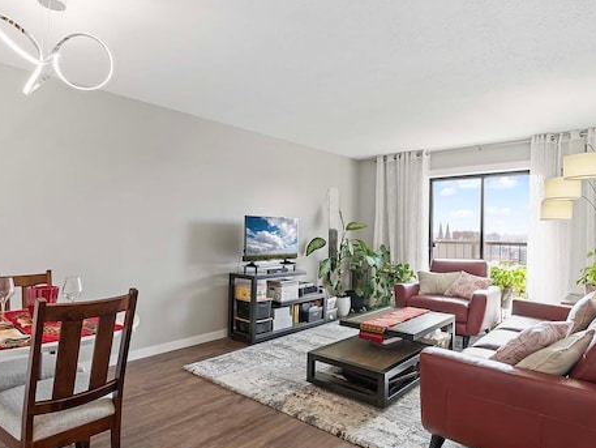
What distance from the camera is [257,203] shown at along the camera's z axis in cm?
494

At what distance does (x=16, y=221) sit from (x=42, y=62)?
1.63 m

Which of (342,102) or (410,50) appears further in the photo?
(342,102)

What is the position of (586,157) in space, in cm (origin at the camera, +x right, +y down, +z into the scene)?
(216, -50, 313)

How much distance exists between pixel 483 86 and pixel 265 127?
2.32 m

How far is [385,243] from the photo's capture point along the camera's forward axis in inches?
256

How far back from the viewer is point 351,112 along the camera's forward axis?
163 inches

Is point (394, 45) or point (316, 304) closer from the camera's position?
point (394, 45)

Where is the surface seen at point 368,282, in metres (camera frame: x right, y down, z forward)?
(1.03, 0.87, 5.97)

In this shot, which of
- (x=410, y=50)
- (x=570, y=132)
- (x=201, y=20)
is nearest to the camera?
(x=201, y=20)

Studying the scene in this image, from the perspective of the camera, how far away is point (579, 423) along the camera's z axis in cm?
175

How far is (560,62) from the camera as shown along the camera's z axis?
2.91 meters

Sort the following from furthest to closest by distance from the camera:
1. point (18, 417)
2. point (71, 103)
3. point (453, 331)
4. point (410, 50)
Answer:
point (453, 331) → point (71, 103) → point (410, 50) → point (18, 417)

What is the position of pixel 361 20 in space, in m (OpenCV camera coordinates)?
(0.36, -1.17, 2.32)

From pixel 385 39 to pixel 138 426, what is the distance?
9.50 ft

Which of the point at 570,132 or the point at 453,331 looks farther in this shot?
the point at 570,132

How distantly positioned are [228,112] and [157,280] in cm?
185

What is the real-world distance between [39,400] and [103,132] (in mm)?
2501

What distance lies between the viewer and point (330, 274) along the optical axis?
19.1 ft

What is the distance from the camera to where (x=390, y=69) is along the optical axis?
3034 mm

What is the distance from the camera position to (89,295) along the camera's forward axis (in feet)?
11.0

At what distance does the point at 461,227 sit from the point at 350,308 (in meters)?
2.07

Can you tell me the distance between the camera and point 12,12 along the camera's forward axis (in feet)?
7.25
